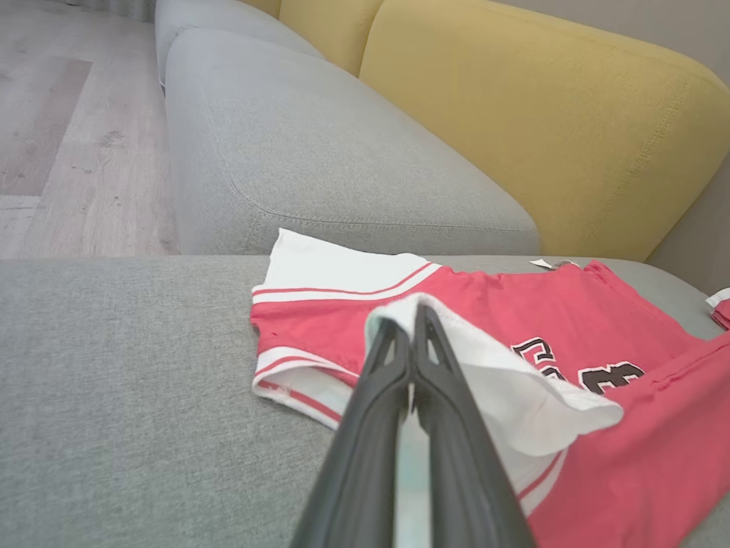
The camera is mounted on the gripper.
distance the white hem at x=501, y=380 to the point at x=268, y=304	16.4 centimetres.
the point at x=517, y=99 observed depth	76.4 centimetres.
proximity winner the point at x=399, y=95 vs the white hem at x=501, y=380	The white hem at x=501, y=380.
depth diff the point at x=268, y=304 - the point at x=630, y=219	-39.4 centimetres.
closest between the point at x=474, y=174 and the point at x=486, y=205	The point at x=486, y=205.
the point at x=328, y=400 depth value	18.5 centimetres.
